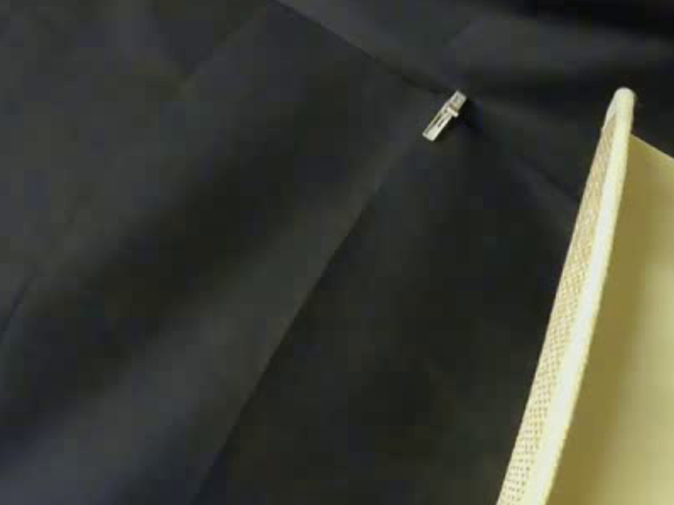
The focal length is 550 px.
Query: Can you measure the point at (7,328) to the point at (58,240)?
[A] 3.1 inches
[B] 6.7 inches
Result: [B]
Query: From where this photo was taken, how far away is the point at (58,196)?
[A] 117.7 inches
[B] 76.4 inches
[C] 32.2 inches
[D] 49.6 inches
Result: [C]
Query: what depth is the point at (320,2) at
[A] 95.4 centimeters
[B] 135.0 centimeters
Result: [A]
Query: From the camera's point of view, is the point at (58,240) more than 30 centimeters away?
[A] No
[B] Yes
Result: [B]
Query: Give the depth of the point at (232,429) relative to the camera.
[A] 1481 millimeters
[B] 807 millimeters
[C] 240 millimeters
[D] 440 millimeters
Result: [B]
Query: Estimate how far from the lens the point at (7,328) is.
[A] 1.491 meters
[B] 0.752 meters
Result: [B]
